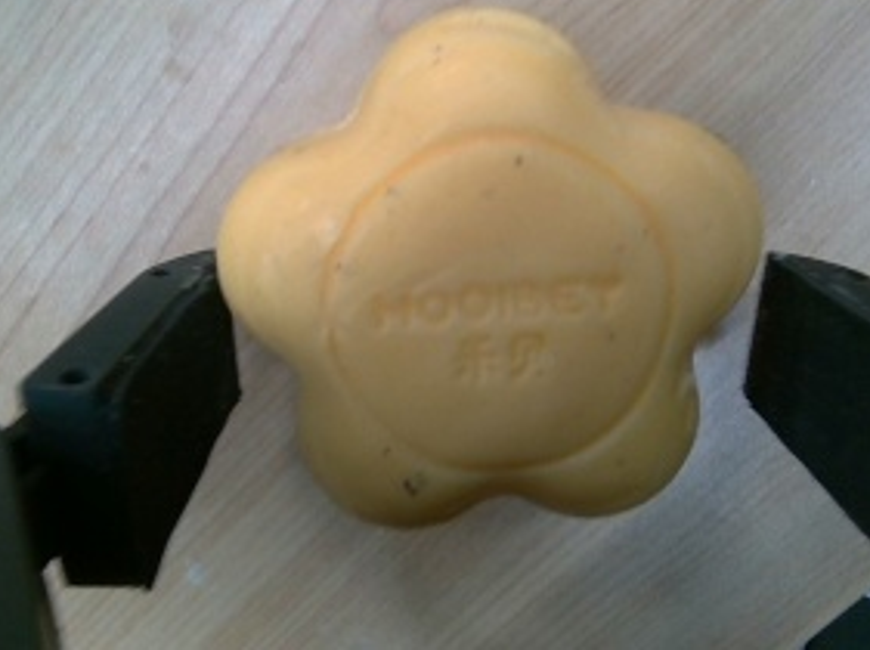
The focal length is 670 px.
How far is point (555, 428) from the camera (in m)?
0.08
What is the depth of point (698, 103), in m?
0.10
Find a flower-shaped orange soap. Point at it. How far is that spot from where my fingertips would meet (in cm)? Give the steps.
Where the fingertips would meet: pixel (484, 290), depth ≈ 11.2 cm
Flower-shaped orange soap: pixel (490, 252), depth ≈ 6.4 cm
Forward = object depth − fingertip depth = 6.4 − 11.2 = -4.8 cm
Right of the fingertips ≈ -0.4 cm
Down from the fingertips ≈ -0.5 cm
Total distance = √(forward² + right² + down²) = √((-4.8)² + (-0.4)² + (-0.5)²) = 4.8 cm
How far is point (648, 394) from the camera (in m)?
0.07
